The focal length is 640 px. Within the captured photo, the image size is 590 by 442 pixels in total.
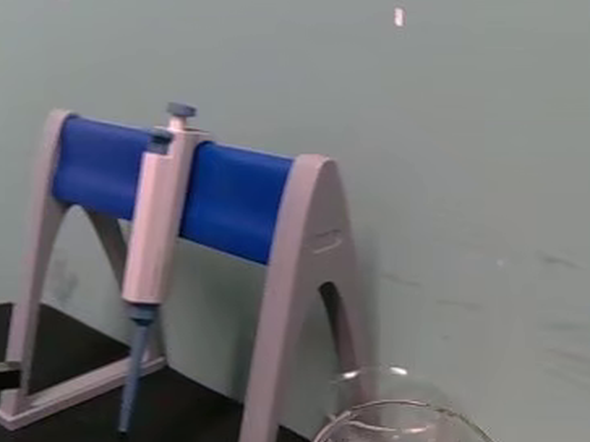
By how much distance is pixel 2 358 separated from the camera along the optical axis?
0.71 metres

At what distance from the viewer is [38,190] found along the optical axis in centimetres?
56.5

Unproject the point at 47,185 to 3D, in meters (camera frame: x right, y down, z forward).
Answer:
(-0.204, -0.028, 0.561)

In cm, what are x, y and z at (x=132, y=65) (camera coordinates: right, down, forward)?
(-15.4, -14.8, 64.8)

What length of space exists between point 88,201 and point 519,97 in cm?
34.2

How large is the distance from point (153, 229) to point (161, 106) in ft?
0.72

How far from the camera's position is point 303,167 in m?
0.39

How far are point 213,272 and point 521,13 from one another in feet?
1.22

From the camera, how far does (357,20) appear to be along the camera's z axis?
45.8 centimetres

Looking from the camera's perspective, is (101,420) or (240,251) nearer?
(240,251)

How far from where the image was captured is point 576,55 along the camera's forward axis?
35.7 cm

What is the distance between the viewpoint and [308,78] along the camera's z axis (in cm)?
49.8

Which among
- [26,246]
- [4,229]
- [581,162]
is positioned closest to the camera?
[581,162]

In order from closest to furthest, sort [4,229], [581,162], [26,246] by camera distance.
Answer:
1. [581,162]
2. [26,246]
3. [4,229]

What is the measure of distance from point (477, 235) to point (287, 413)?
26.7 centimetres

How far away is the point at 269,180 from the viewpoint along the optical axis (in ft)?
1.35

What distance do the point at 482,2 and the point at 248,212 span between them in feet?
0.65

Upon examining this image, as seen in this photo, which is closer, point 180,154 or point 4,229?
point 180,154

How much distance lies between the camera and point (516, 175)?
394mm

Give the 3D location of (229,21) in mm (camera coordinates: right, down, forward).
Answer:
(-52, -163, 546)

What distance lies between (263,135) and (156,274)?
6.25 inches

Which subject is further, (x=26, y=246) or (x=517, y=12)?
(x=26, y=246)

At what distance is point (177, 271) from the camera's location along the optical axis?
2.172 ft
